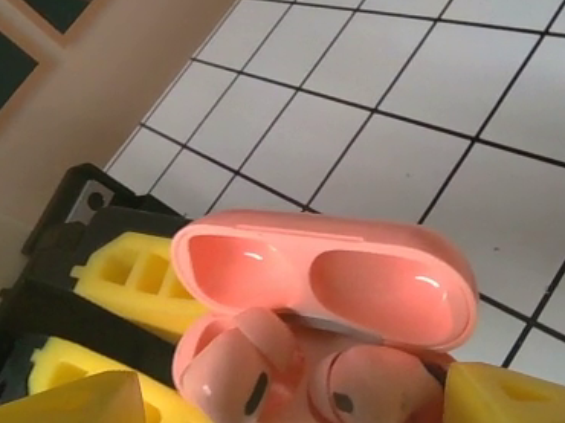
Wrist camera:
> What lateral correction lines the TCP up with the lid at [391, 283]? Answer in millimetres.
From here, 17 mm right.
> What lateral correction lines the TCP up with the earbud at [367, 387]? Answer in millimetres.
From here, 13 mm right.
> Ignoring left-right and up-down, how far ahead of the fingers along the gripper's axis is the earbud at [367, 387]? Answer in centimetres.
Still 0.5 cm.
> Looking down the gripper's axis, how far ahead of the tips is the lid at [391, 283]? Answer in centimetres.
Around 1.7 cm forward.
